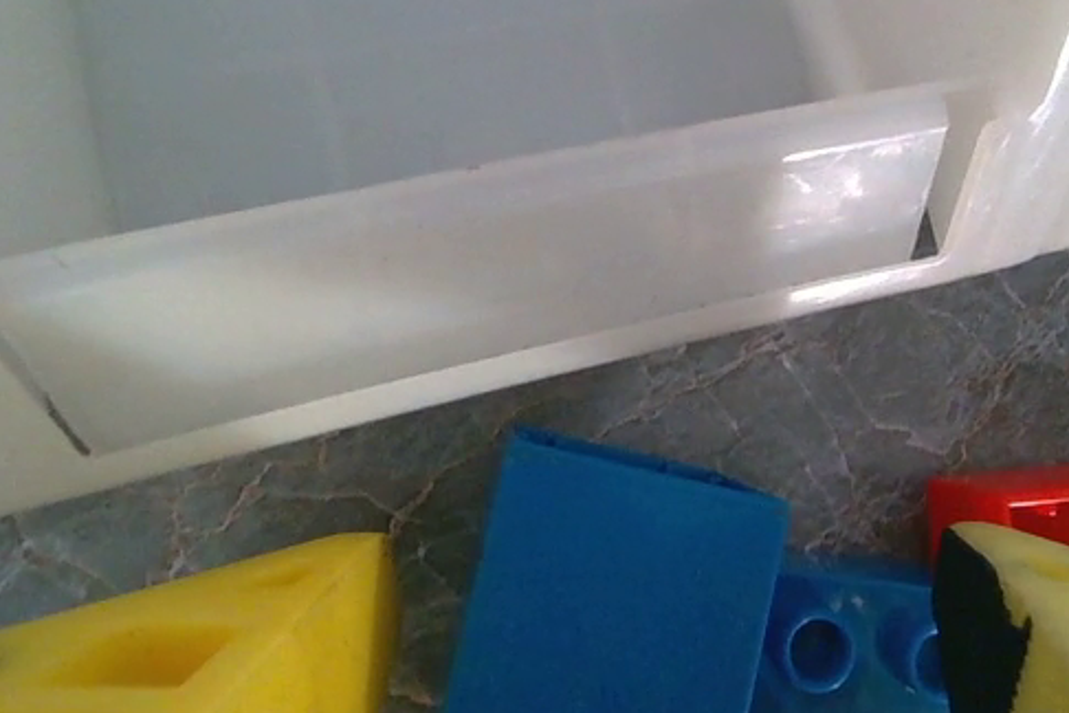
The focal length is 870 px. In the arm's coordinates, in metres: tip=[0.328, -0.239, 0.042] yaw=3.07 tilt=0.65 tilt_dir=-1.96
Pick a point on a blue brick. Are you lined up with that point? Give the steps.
Blue brick: pixel (605, 606)
Where the gripper would land, going straight down: (660, 573)
Offset right in the picture: about -0.007 m
Offset up in the picture: about -0.002 m
Picture right, in the arm's axes = (cos(yaw), sin(yaw)) = (cos(3.07), sin(3.07)) = (-0.997, 0.072)
Picture up, in the arm's axes = (-sin(yaw), cos(yaw)) = (-0.072, -0.997)
Move = offset right * picture right + offset up * picture up = -0.007 * (-0.997, 0.072) + (-0.002) * (-0.072, -0.997) = (0.007, 0.001) m
Target = tip + move = (0.328, -0.239) + (0.007, 0.001) = (0.335, -0.238) m
Length of the move = sqrt(0.007^2 + 0.001^2) = 0.007 m
Lined up (within 0.02 m)? 0.007 < 0.02, so yes
